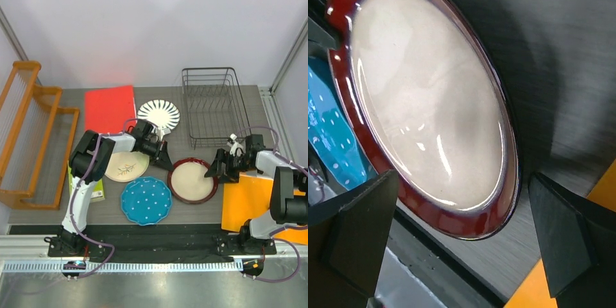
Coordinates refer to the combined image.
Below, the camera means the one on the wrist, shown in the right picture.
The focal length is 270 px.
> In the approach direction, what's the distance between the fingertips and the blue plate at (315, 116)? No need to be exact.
19 centimeters
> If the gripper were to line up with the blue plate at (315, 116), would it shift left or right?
left
